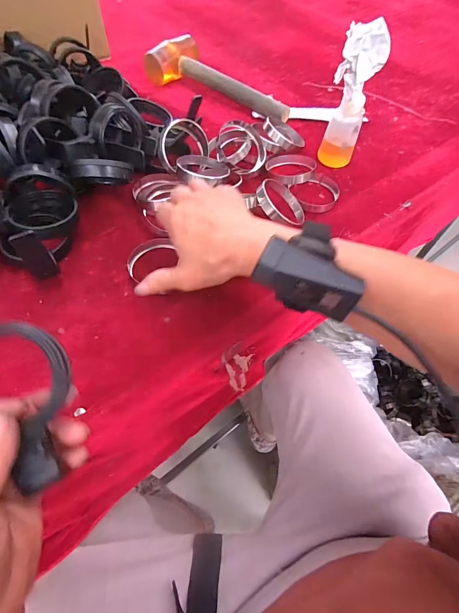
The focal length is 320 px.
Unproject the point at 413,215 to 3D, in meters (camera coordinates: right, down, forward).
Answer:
(0.258, -0.128, 0.445)

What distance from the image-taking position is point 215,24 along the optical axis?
820mm

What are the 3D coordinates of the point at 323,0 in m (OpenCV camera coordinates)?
(0.294, -0.953, 0.987)

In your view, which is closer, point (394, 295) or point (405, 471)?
point (394, 295)

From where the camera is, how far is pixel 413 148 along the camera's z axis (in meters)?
0.548

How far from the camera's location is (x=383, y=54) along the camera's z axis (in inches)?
14.90

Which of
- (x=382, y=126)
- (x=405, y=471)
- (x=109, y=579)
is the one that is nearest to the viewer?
(x=109, y=579)

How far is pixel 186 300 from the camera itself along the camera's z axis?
0.338 meters

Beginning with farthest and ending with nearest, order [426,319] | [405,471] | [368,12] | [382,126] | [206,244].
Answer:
1. [368,12]
2. [382,126]
3. [405,471]
4. [206,244]
5. [426,319]

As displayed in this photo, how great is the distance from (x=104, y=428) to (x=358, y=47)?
0.501 m

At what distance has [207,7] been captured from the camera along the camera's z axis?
2.826 ft

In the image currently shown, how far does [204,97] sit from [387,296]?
54.9 cm

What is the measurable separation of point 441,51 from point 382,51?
655 mm

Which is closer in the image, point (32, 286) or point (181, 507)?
point (32, 286)

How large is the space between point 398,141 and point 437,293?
0.478 metres

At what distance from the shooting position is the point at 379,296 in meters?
0.225

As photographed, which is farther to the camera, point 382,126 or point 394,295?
point 382,126

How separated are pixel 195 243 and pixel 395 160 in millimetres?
443

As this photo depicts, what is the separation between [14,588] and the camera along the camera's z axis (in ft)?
0.560

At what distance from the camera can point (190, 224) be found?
10.85 inches

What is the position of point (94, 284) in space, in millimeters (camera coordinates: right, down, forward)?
(-150, -25, 353)

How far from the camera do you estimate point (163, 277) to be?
29.9 centimetres

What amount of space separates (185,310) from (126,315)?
6.2 cm
